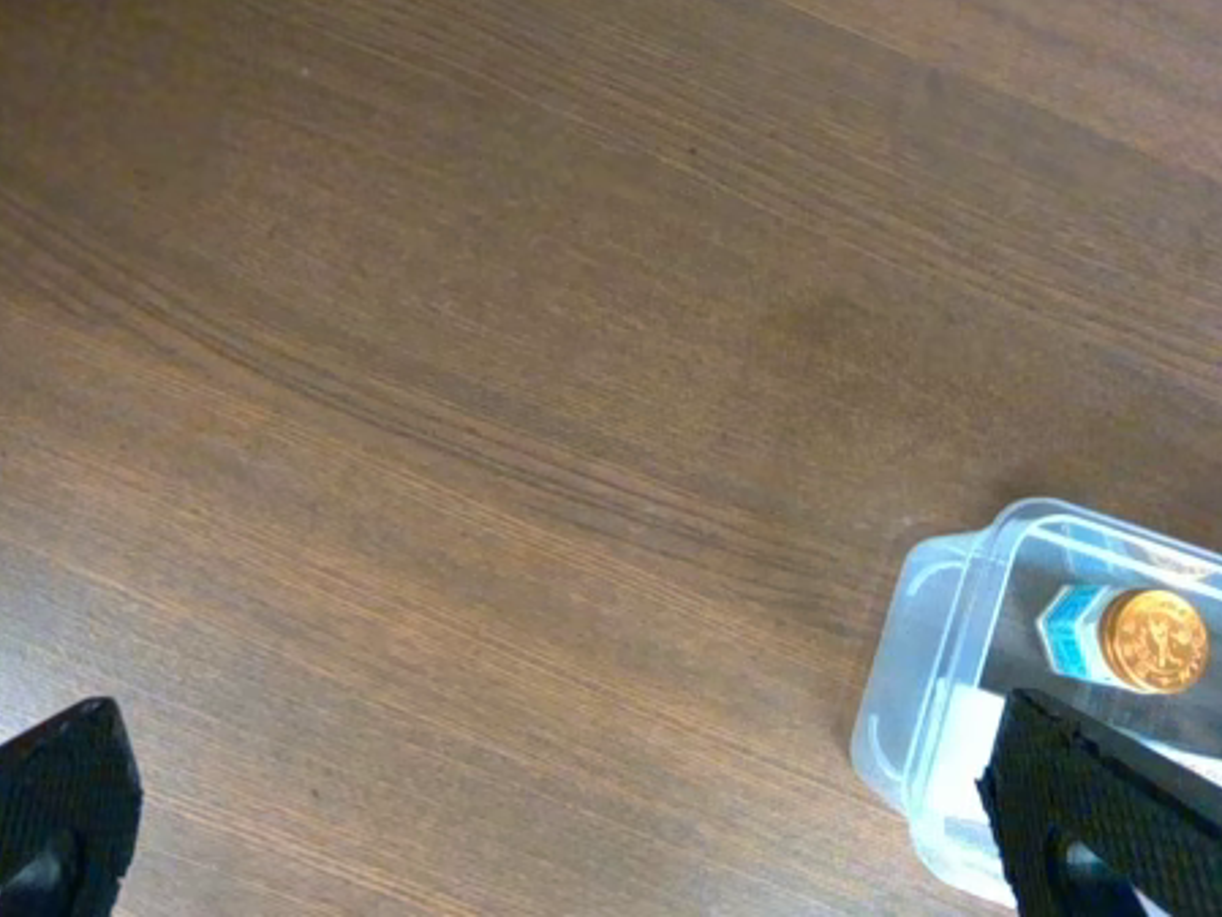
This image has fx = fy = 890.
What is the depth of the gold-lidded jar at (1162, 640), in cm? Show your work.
Real size ≈ 4.2 cm
Edges: (1100, 640), (1207, 640)
Size in the image = 1207 − 1100 = 107 px
Depth = focal length × real size ÷ size in the image = 890 × 4.2 ÷ 107 = 34.9 cm
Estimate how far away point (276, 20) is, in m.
0.421
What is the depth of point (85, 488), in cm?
38.6
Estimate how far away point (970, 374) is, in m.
0.411
